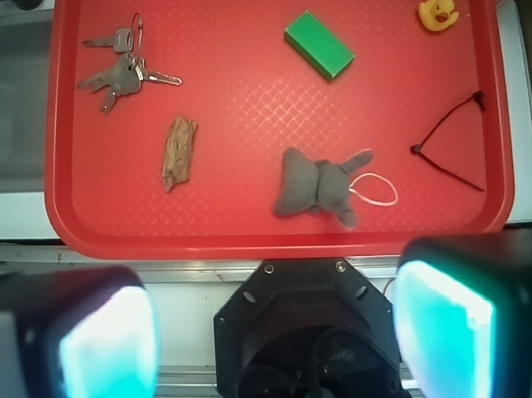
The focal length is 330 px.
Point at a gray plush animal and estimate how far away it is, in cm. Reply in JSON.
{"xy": [318, 185], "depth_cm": 26.9}
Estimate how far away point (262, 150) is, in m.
0.301
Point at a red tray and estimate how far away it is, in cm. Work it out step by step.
Location: (276, 240)
Endpoints: (49, 97), (505, 88)
Span in the image = √((505 − 49)² + (97 − 88)²) = 456 px
Real span ≈ 42.0 cm
Distance from the camera = focal length × real span ÷ span in the image = 330 × 42.0 ÷ 456 = 30.4 cm
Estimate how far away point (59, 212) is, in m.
0.284
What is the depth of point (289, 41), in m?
0.303
